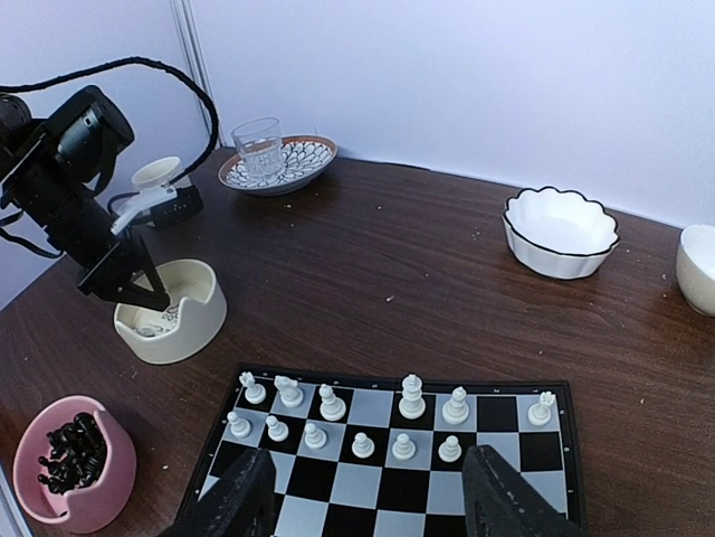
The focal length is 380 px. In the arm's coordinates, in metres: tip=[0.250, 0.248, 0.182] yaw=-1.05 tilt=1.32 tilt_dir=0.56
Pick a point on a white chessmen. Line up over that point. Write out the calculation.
White chessmen: at (333, 405)
Where the gripper would land: below the picture
Gap right in the picture ≈ -0.045 m
Gap up in the picture ≈ 0.109 m
Picture right, in the arm's axes = (cos(yaw), sin(yaw)) = (cos(-1.05), sin(-1.05)) = (0.498, -0.867)
Picture up, in the arm's axes = (-sin(yaw), cos(yaw)) = (0.867, 0.498)
Move = gap right · picture right + gap up · picture up = -0.045 · (0.498, -0.867) + 0.109 · (0.867, 0.498) = (0.072, 0.093) m
New position = tip + move = (0.250, 0.248) + (0.072, 0.093) = (0.322, 0.341) m
Length of the move = √(0.072² + 0.093²) = 0.118 m
Lined up to begin with (within 0.02 m)? 0.118 ≥ 0.02, so no
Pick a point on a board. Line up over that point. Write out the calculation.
Board: at (331, 492)
Where the gripper would land: below the picture
Gap right in the picture ≈ -0.046 m
Gap up in the picture ≈ 0.044 m
Picture right, in the arm's axes = (cos(yaw), sin(yaw)) = (cos(-1.05), sin(-1.05)) = (0.498, -0.867)
Picture up, in the arm's axes = (-sin(yaw), cos(yaw)) = (0.867, 0.498)
Move = gap right · picture right + gap up · picture up = -0.046 · (0.498, -0.867) + 0.044 · (0.867, 0.498) = (0.015, 0.062) m
New position = tip + move = (0.250, 0.248) + (0.015, 0.062) = (0.265, 0.310) m
Length of the move = √(0.015² + 0.062²) = 0.064 m
Lined up to begin with (within 0.02 m)? 0.064 ≥ 0.02, so no
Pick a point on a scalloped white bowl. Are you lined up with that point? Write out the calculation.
Scalloped white bowl: at (562, 235)
Where the gripper would land: below the picture
Gap right in the picture ≈ 0.221 m
Gap up in the picture ≈ 0.316 m
Picture right, in the arm's axes = (cos(yaw), sin(yaw)) = (cos(-1.05), sin(-1.05)) = (0.498, -0.867)
Picture up, in the arm's axes = (-sin(yaw), cos(yaw)) = (0.867, 0.498)
Move = gap right · picture right + gap up · picture up = 0.221 · (0.498, -0.867) + 0.316 · (0.867, 0.498) = (0.384, -0.034) m
New position = tip + move = (0.250, 0.248) + (0.384, -0.034) = (0.634, 0.214) m
Length of the move = √(0.384² + (-0.034)²) = 0.386 m
Lined up (within 0.02 m)? 0.386 ≥ 0.02, so no
